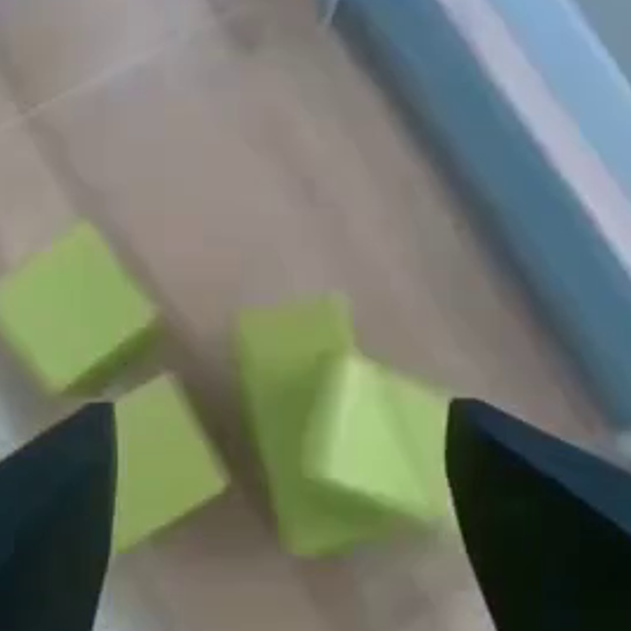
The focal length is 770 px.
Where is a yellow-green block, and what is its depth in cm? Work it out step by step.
Location: (74, 314)
Edge pixels: (19, 355), (126, 273)
Size in the image = √((126 - 19)² + (355 - 273)²) = 135 px
Actual size ≈ 3.1 cm
Distance = focal length · actual size / size in the image = 770 · 3.1 / 135 = 17.7 cm
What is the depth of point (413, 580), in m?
0.203
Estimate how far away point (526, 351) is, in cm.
21.6
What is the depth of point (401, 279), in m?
0.218
